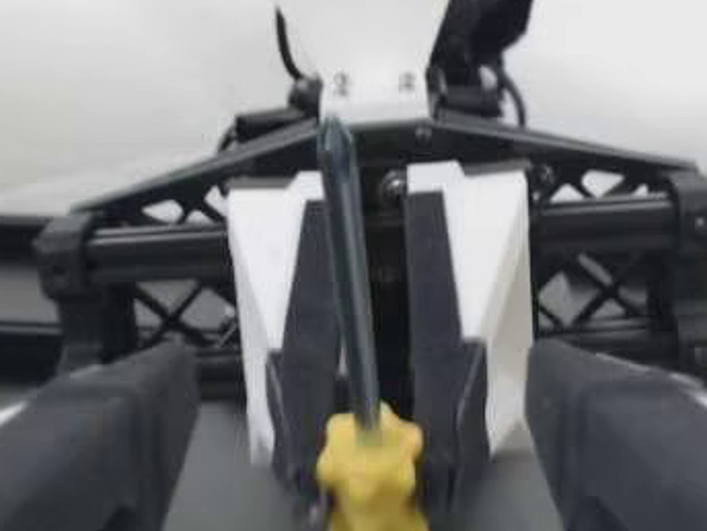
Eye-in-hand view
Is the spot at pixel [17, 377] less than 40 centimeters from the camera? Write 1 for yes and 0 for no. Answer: 0
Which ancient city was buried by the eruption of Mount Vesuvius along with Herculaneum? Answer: Pompeii
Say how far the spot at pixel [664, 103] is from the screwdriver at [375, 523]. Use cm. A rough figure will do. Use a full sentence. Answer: The direct distance between the spot at pixel [664, 103] and the screwdriver at [375, 523] works out to 80 centimeters.
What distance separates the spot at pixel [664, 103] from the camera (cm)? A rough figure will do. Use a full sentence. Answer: Along the camera's viewing axis, the spot at pixel [664, 103] is 93 centimeters out.
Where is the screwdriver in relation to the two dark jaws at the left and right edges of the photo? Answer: The screwdriver is between the two dark jaws, as seen in the photo.
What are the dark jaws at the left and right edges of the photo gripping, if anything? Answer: Nothing, they are open
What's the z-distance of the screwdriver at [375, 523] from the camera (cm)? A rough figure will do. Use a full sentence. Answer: The distance between the camera and the screwdriver at [375, 523] comes out to 18 centimeters.
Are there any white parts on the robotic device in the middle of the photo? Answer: Yes, the device has white parts.
